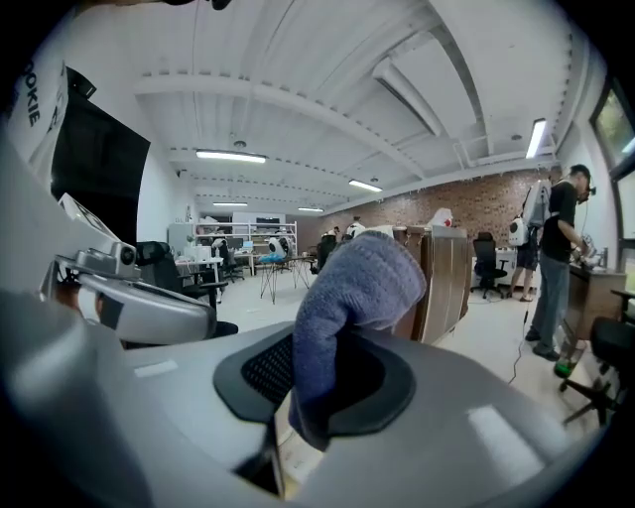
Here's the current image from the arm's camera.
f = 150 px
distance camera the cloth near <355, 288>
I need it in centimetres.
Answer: 7.6 centimetres
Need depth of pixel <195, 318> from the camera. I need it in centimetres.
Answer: 6.9 centimetres
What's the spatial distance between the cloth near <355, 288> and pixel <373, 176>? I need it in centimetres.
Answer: 448.8 centimetres
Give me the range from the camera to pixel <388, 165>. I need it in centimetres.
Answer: 317.6 centimetres
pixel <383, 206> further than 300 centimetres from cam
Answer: yes
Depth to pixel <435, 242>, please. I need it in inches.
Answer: 31.6 inches
